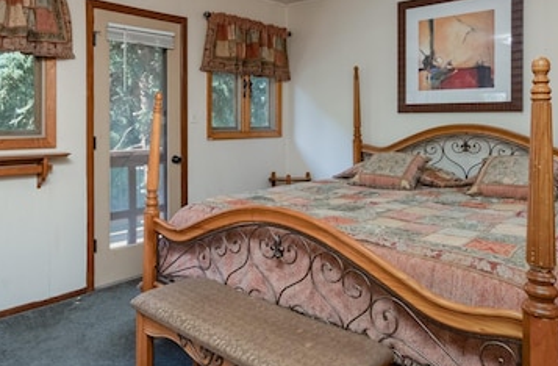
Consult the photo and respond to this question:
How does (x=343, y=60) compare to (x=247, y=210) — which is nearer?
(x=247, y=210)

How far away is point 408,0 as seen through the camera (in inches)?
152

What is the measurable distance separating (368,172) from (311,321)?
1966 mm

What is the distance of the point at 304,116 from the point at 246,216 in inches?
113

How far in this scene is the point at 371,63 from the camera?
4193 mm

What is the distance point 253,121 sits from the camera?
4.64m

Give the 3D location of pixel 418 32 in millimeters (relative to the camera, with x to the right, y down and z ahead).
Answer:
(1187, -1296, 3837)

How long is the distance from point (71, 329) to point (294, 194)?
1.60 m

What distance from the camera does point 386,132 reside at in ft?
13.6

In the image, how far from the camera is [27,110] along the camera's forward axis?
301 centimetres

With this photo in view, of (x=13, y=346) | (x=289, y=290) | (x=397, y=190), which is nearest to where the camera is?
(x=289, y=290)

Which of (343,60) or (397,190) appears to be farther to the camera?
(343,60)

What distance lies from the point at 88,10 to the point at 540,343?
3.29 metres

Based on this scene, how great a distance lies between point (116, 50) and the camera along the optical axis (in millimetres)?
3441

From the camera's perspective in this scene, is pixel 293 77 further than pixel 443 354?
Yes

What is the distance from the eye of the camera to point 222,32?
4092 mm

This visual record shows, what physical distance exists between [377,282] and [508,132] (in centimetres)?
244

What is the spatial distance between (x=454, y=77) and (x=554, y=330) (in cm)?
281

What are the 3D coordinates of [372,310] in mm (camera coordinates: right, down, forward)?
(336, 451, 1715)

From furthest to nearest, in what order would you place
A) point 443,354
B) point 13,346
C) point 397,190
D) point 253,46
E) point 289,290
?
1. point 253,46
2. point 397,190
3. point 13,346
4. point 289,290
5. point 443,354

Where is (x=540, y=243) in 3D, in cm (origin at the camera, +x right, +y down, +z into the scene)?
(70, 16, 127)

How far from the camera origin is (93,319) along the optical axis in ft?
9.75

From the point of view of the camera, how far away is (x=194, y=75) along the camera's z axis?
3.98 metres
